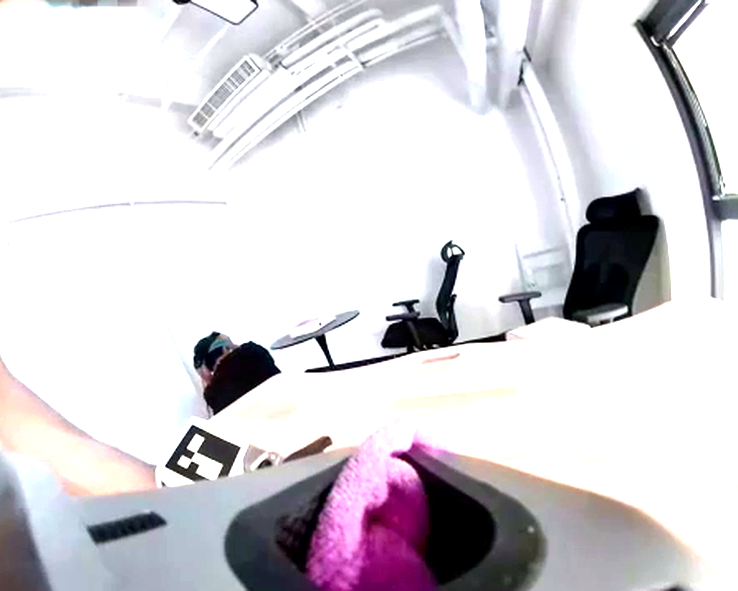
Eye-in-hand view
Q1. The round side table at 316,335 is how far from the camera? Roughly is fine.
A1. 6 feet.

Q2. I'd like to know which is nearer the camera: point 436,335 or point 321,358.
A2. Point 436,335.

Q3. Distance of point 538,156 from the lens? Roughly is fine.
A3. 5 feet.

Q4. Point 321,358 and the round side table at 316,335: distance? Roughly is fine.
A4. 5 feet.

